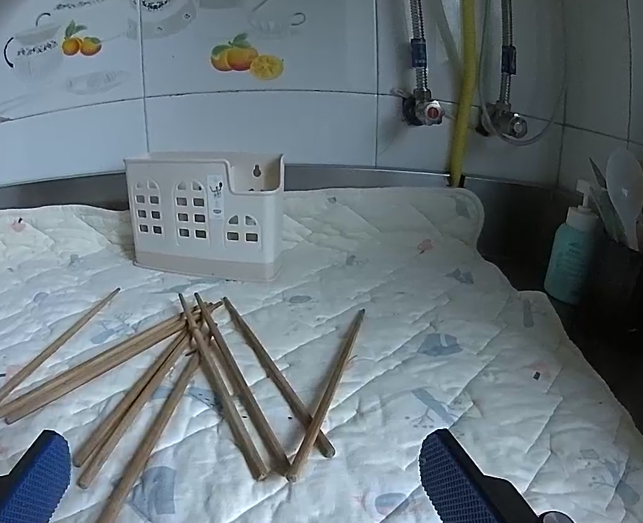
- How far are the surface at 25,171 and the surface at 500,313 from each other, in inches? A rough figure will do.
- 28 inches
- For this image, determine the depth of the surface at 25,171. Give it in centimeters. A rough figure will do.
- 56 centimeters
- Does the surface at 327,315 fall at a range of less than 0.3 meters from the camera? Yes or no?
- no
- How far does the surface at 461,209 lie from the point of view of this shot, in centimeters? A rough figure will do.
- 62 centimeters
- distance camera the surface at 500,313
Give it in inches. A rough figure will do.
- 18 inches
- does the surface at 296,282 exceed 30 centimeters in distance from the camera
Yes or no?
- yes
